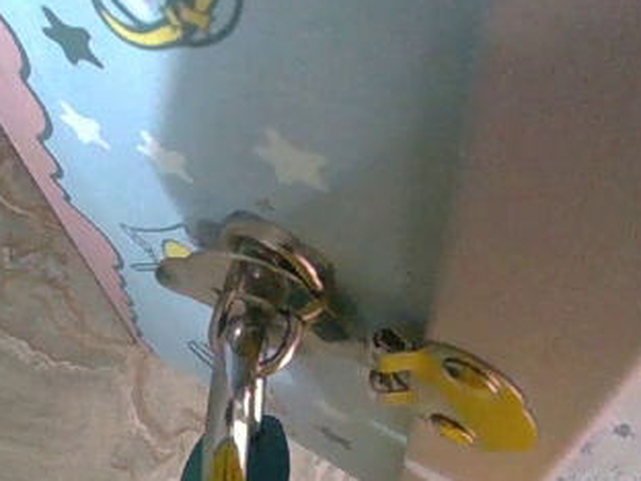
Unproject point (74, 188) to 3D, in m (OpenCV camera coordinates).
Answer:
(-0.033, -0.007, 0.105)

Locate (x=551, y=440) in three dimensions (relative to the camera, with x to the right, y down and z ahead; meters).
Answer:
(0.023, 0.020, 0.086)

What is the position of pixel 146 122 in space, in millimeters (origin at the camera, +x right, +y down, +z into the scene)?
(-17, -12, 78)

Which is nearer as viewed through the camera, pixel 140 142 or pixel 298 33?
pixel 298 33

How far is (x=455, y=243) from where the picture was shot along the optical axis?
6.7cm

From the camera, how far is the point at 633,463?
1613mm

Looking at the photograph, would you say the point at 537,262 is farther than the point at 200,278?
No

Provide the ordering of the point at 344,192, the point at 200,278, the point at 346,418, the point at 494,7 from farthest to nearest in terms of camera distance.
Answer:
1. the point at 346,418
2. the point at 200,278
3. the point at 344,192
4. the point at 494,7

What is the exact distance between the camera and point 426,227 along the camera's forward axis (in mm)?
67

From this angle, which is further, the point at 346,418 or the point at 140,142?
the point at 346,418

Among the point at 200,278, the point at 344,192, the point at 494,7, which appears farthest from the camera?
the point at 200,278

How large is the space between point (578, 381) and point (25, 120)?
0.07 meters

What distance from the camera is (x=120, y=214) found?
4.11 inches

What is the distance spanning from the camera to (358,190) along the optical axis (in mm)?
68

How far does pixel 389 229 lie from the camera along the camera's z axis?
7.0 cm

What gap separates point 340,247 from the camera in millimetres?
77

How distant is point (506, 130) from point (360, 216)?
0.02m

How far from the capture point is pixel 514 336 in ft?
0.24

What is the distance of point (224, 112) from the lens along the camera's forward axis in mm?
69

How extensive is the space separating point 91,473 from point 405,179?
133 millimetres

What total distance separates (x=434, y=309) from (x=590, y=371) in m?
0.01
